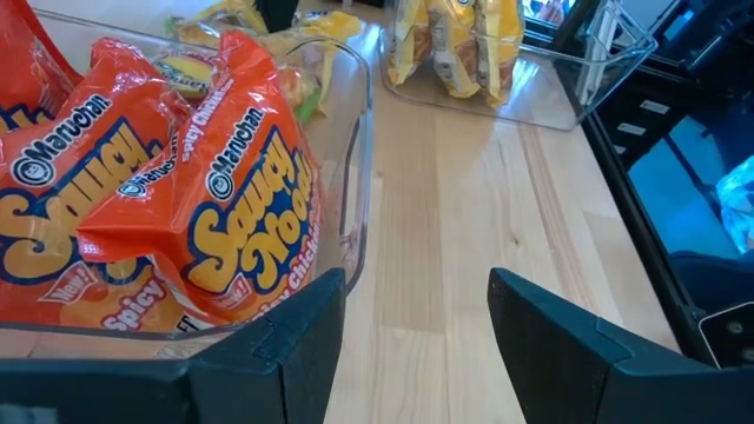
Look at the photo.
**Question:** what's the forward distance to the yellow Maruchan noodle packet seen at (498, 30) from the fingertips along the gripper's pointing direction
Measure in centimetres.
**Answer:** 29.6 centimetres

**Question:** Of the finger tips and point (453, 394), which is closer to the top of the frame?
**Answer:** The finger tips

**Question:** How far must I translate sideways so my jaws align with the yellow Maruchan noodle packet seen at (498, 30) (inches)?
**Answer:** Right: 3.9 inches

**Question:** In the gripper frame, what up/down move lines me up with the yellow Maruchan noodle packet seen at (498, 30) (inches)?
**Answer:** Up: 3.9 inches

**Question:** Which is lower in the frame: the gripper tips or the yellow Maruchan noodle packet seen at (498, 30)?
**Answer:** The gripper tips

